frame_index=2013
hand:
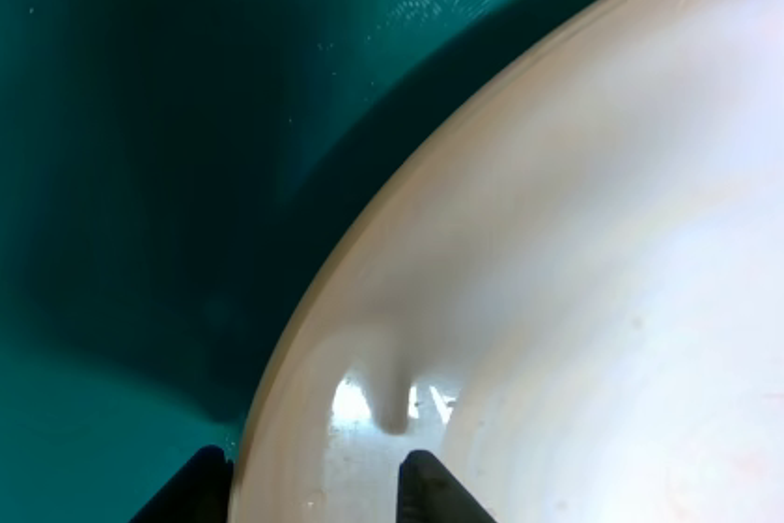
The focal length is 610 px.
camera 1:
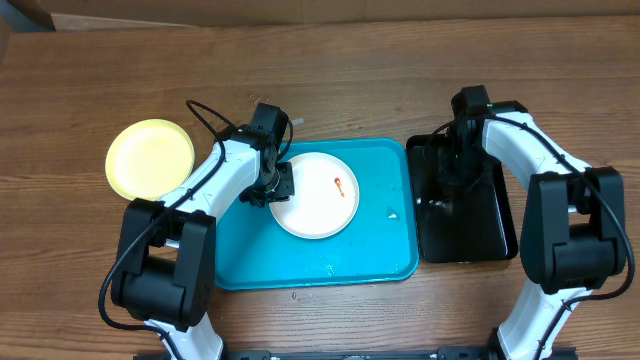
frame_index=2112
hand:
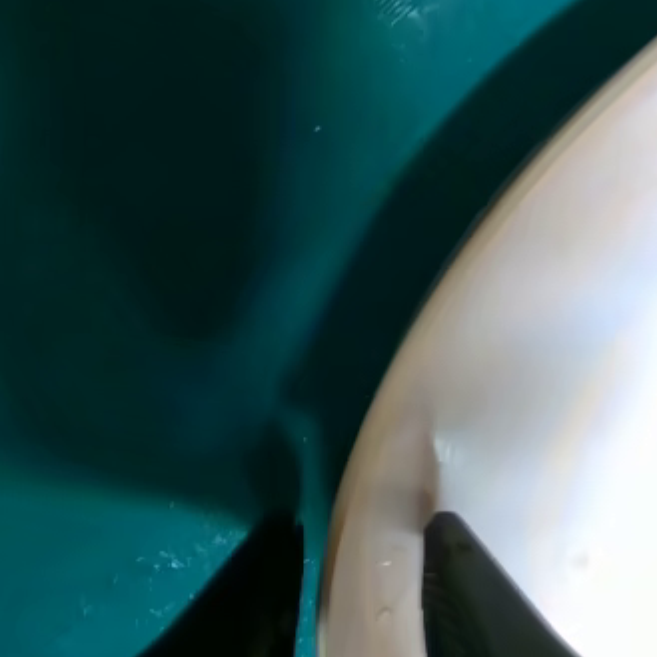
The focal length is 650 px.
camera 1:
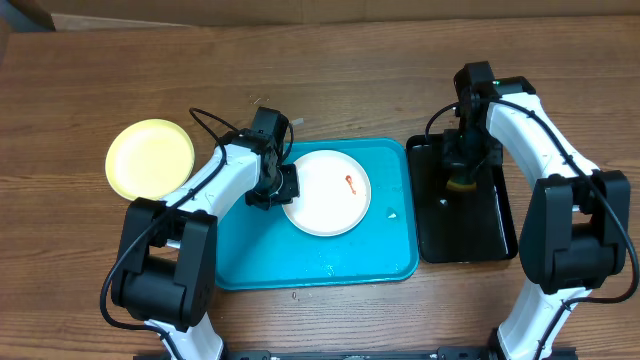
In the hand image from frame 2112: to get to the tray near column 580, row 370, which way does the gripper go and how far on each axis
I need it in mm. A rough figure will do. Right: 33 millimetres, up: 22 millimetres and forward: 12 millimetres.
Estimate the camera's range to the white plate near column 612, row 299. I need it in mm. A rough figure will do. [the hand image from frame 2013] Approximately 98 millimetres.
